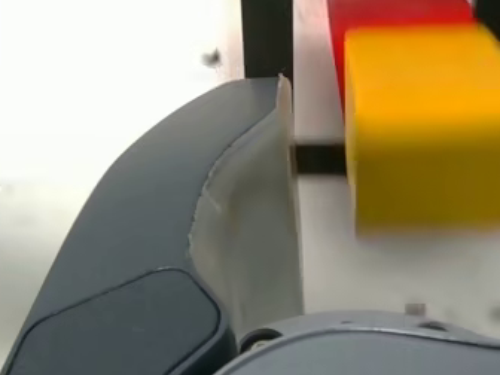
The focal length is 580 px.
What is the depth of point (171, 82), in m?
0.22
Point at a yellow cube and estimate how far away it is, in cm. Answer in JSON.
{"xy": [441, 106], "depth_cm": 13.3}
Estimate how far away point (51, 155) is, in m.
0.24
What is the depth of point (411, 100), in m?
0.14
